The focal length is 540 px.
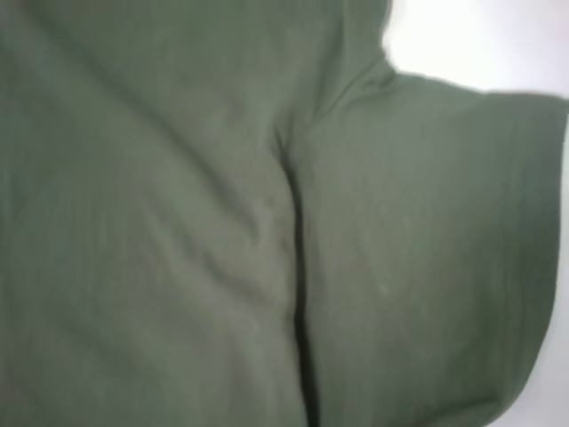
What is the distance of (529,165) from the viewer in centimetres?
23.1

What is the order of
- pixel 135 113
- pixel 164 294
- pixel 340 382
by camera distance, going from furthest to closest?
1. pixel 135 113
2. pixel 164 294
3. pixel 340 382

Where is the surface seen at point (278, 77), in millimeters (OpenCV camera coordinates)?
(-6, -71, 278)

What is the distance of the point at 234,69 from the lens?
0.953 ft

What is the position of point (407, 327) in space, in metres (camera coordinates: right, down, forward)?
(0.048, 0.047, 0.222)

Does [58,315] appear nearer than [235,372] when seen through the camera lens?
No

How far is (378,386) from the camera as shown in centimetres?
21.8

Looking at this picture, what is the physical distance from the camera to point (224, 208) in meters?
0.259

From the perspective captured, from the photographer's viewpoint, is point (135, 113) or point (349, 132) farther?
point (135, 113)

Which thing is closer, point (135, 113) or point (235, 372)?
point (235, 372)

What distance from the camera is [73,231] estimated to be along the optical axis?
28.3cm

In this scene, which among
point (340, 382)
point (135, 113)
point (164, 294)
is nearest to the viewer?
point (340, 382)

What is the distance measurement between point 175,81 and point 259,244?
115 millimetres

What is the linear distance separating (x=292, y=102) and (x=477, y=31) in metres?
0.095

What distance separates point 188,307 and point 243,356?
0.038 metres

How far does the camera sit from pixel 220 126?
27.9 centimetres

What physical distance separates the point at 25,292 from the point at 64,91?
12.0 centimetres

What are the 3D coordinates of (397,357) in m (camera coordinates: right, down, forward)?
(0.044, 0.058, 0.219)

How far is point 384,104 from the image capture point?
25.8 centimetres

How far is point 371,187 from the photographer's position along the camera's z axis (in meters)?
0.246

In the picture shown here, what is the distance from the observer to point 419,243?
9.14 inches

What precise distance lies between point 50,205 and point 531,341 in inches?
9.58

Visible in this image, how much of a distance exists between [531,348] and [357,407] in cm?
7.1
